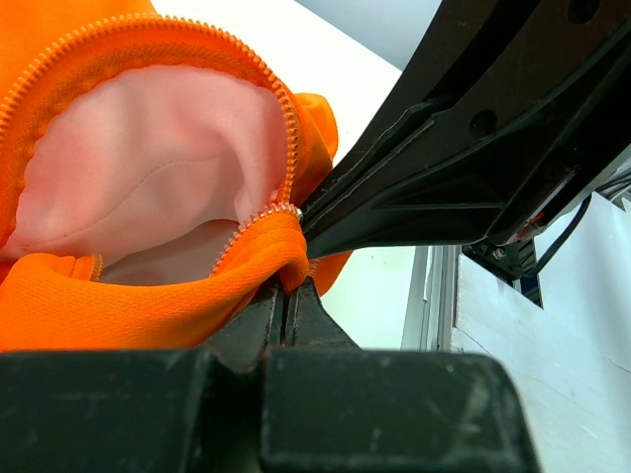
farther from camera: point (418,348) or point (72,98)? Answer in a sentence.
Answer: Of point (418,348) and point (72,98), the one sitting further away is point (418,348).
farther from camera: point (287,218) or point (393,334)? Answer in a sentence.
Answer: Of point (287,218) and point (393,334), the one sitting further away is point (393,334).
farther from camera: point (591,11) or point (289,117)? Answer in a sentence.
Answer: Of point (591,11) and point (289,117), the one sitting further away is point (289,117).
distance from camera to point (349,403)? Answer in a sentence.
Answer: The z-distance from the camera to point (349,403) is 1.2in.
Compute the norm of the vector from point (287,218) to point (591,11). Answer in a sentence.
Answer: Point (287,218) and point (591,11) sit about 3.7in from each other.
